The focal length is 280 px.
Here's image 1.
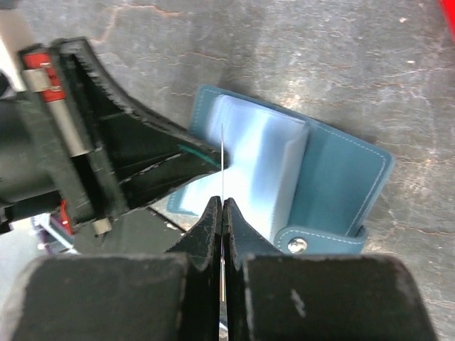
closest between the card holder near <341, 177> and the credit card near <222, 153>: The card holder
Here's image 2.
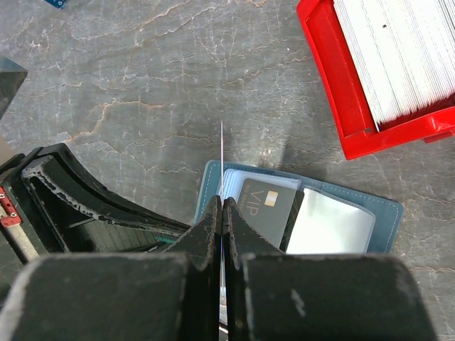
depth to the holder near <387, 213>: 20.6 cm
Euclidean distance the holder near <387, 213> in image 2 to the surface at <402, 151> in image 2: 4.7 cm
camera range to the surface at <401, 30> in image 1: 17.0 cm
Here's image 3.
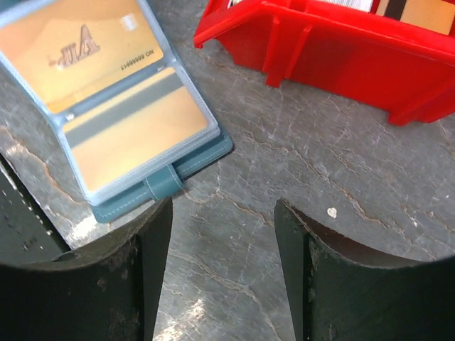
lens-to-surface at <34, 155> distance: 19.5 cm
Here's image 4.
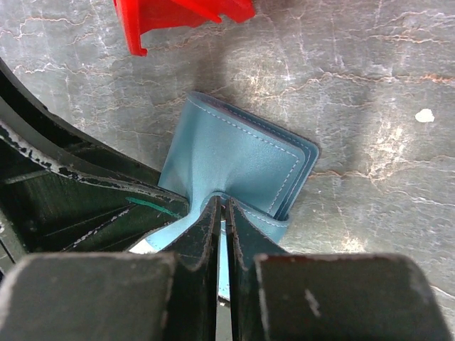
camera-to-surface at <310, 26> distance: 13.5 cm
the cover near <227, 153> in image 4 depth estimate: 14.9 cm
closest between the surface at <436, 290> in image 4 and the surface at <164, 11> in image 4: The surface at <164, 11> in image 4
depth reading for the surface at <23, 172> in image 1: 14.0 cm
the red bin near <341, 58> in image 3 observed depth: 14.9 cm
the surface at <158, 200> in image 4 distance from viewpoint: 14.8 cm
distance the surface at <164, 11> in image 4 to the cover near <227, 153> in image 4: 7.1 cm
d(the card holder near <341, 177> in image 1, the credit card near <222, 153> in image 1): 8.2 cm
